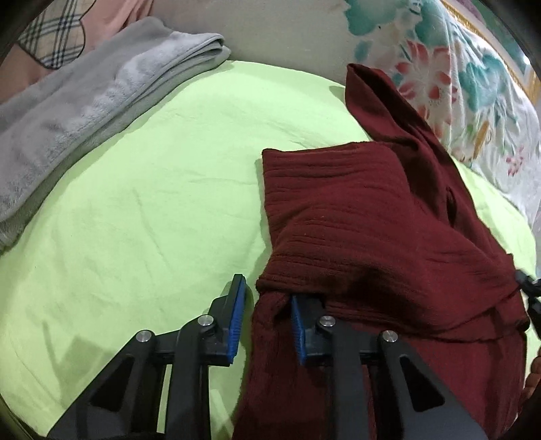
<question>Estimate depth: the dark red ribbed garment at (354, 220).</question>
<answer>About 10.6 centimetres</answer>
<question>Pixel (245, 326) is how far from pixel (344, 168)?</question>
<answer>About 12.7 centimetres</answer>
<question>What's nearer the camera in this picture, pixel (227, 80) or pixel (361, 305)?</question>
<answer>Pixel (361, 305)</answer>
<question>what's the real distance pixel (382, 281) to the lime-green sheet at (151, 203)</question>
<answer>About 16.1 centimetres</answer>
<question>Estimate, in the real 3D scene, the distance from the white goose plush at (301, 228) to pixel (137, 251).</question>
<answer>Not in this picture</answer>
